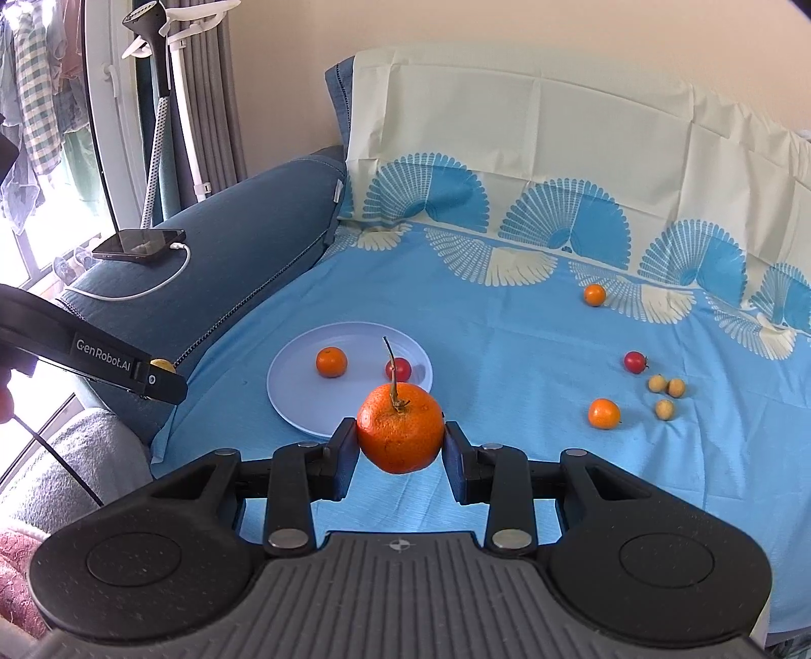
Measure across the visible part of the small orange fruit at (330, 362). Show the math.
True size ≈ 3.9 cm
Opposite edges: (315, 362), (347, 362)
Size in the image = 347 - 315 = 32 px
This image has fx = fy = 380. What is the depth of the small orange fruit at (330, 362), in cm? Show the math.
Distance from the camera = focal length * true size / size in the image = 380 * 3.9 / 32 = 46.3 cm
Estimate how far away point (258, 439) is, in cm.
39.2
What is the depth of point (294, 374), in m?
0.461
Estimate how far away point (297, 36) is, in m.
0.752
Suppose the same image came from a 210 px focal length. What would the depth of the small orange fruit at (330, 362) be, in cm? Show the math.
Distance from the camera = focal length * true size / size in the image = 210 * 3.9 / 32 = 25.6 cm
